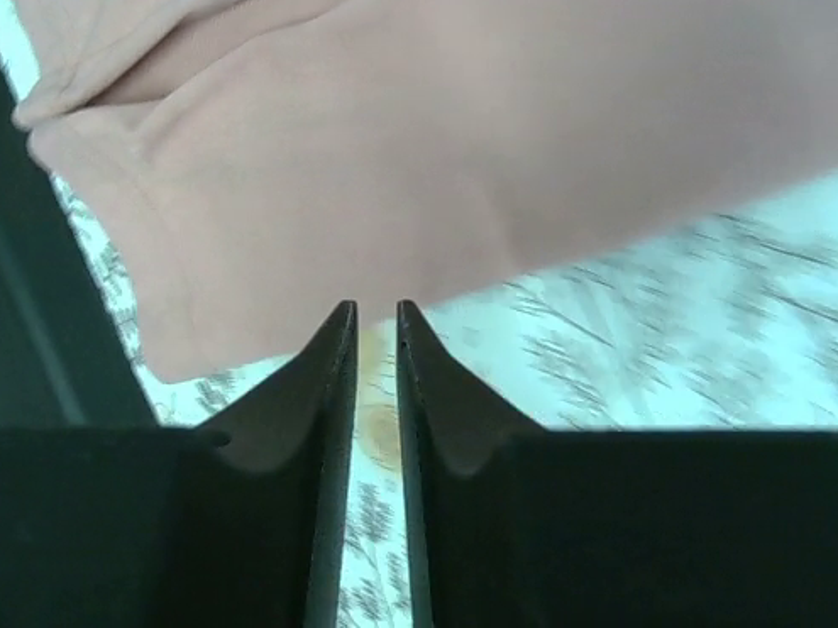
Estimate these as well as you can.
[INFO] range to the pink fabric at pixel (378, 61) from gripper tips: 10 centimetres
